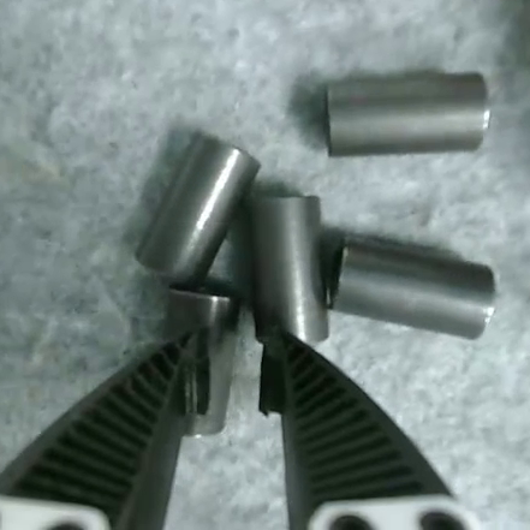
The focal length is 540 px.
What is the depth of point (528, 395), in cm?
13.1
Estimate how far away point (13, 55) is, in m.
0.144
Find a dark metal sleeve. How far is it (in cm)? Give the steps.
Location: (416, 112)
Edges: (328, 116), (488, 110)
Span in pixels = sqrt((488 - 328)^2 + (116 - 110)^2) = 160 px
True span: about 3.4 cm
Distance = focal length * true span / span in pixels = 540 * 3.4 / 160 = 11.5 cm
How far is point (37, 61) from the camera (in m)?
0.143
